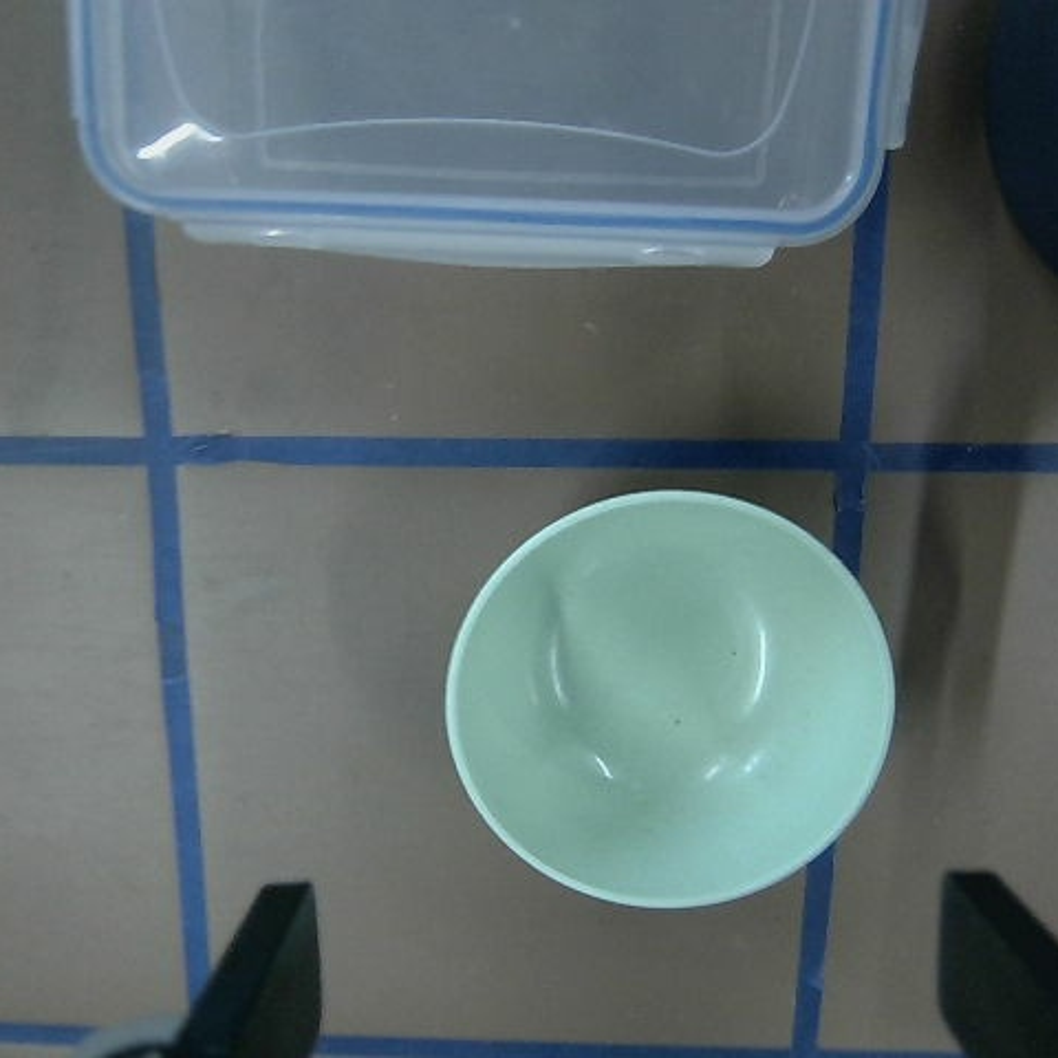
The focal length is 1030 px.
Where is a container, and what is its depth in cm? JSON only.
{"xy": [479, 111], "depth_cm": 32.1}
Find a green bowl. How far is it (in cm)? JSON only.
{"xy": [671, 693], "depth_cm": 36.1}
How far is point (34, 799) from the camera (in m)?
0.386
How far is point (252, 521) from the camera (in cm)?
35.8
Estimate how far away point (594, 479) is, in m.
0.349
